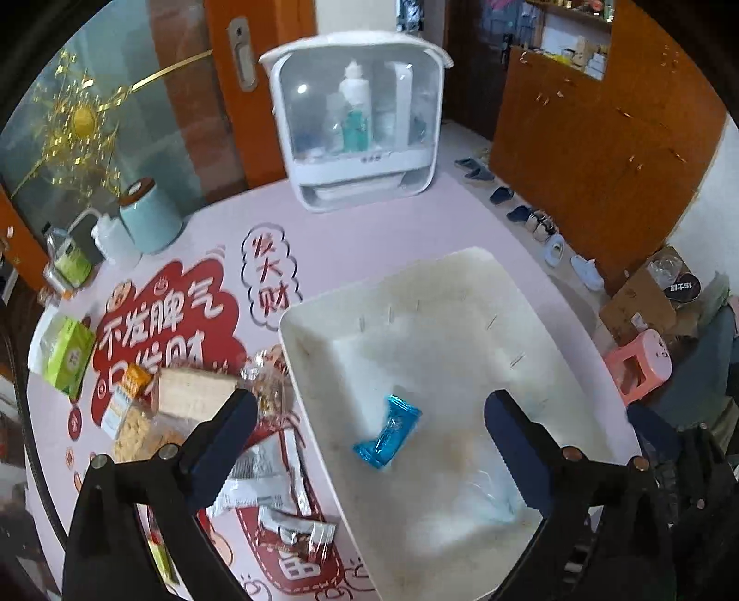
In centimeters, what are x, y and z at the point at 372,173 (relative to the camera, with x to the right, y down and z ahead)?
(0.8, -22.3, 41.4)

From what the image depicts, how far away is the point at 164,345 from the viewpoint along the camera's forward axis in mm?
347

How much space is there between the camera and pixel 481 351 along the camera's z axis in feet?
1.097

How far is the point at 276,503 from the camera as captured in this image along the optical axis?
22.0 centimetres

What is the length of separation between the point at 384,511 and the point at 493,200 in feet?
6.292

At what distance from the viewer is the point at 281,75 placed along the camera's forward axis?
0.263 metres

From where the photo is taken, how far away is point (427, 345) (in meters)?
0.340

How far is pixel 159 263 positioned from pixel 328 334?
39.6 centimetres

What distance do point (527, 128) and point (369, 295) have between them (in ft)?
6.244

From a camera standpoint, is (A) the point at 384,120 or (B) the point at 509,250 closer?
(A) the point at 384,120

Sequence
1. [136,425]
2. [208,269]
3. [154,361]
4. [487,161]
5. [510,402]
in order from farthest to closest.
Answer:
[487,161]
[208,269]
[154,361]
[136,425]
[510,402]

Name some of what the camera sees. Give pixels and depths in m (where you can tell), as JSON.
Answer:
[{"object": "white storage case", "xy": [354, 120], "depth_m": 0.374}, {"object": "teal canister", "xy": [147, 218], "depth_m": 0.390}, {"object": "blue wrapped snack", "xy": [388, 429], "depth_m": 0.266}, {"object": "white bin", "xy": [295, 351]}]

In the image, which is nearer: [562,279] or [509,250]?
[509,250]

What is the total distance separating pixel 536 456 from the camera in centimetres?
6.6

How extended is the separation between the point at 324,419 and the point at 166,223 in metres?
0.477

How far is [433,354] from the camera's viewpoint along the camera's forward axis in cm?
33.4

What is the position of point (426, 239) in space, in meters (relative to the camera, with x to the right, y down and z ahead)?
(0.094, -0.118, 0.441)

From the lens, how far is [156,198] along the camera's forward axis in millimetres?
390
